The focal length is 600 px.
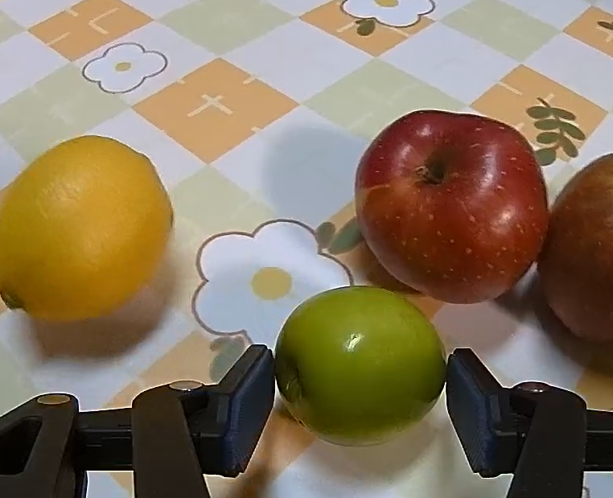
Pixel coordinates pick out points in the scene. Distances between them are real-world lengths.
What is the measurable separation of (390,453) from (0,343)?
138mm

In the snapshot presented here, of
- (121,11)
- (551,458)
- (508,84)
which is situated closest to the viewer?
(551,458)

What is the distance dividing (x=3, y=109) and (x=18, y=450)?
22.9cm

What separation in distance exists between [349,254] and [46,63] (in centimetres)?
19.4

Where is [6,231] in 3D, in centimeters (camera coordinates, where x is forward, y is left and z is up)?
(16.8, 9.2, 0.4)

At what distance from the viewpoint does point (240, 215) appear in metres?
0.231

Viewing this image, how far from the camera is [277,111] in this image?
267 millimetres

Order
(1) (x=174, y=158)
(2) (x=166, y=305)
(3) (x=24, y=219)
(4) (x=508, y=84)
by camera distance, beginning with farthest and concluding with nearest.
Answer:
1. (4) (x=508, y=84)
2. (1) (x=174, y=158)
3. (2) (x=166, y=305)
4. (3) (x=24, y=219)

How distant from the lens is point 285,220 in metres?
0.230

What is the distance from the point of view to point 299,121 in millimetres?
264

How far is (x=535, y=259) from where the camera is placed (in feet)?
0.584

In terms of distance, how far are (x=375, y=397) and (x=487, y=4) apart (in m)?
0.285

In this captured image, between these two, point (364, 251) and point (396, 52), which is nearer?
point (364, 251)

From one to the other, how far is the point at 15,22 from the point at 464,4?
0.891ft

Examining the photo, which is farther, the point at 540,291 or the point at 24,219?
the point at 540,291

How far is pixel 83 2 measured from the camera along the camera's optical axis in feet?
1.061

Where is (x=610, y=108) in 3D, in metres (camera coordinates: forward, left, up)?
(0.280, -0.158, 0.073)

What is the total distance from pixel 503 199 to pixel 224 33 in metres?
0.196

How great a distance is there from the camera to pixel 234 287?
0.211 m

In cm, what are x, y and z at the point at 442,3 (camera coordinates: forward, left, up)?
(33.3, -8.0, 14.7)

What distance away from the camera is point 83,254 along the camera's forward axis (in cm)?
16.9

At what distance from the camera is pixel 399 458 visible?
6.94 inches

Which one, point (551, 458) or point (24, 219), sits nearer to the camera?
point (551, 458)
